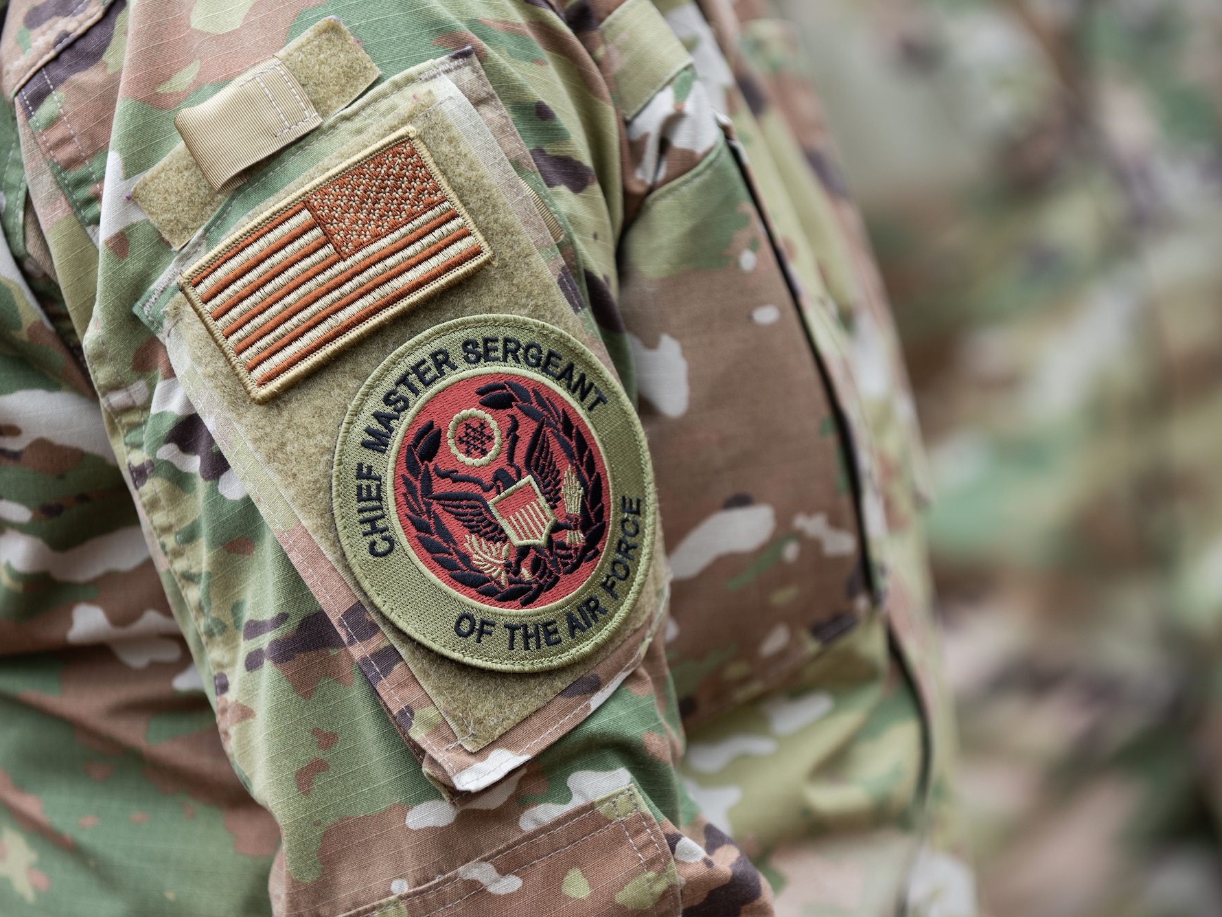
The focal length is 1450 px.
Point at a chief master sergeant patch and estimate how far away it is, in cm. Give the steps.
Pixel: (496, 494)
Opposite edges: (446, 324), (548, 668)
Size in the image = √((548 − 446)² + (668 − 324)²) = 359 px
Actual size ≈ 10.1 cm
Depth = focal length × actual size ÷ size in the image = 1450 × 10.1 ÷ 359 = 40.8 cm
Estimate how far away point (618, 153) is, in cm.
47.1
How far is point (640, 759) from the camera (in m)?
0.428
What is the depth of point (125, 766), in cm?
51.9
